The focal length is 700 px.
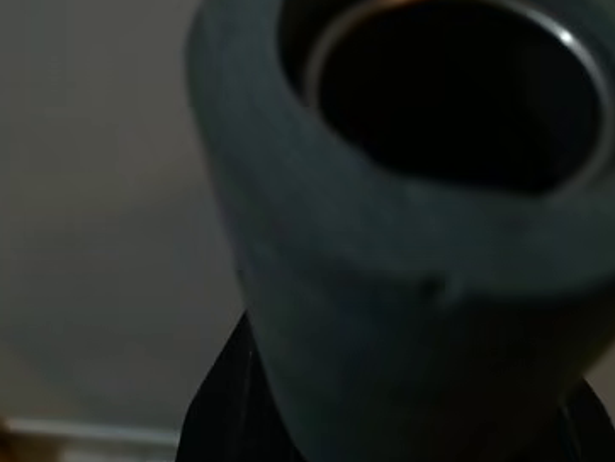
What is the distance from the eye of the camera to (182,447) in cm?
7.0

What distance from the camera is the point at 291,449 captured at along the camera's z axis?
0.224 ft

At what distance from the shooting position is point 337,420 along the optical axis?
5.8 cm

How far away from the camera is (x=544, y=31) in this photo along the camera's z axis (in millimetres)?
59

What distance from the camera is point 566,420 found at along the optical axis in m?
0.072

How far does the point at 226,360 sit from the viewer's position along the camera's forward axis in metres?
0.077

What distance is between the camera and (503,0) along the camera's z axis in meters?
0.059

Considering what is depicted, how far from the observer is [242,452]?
67mm
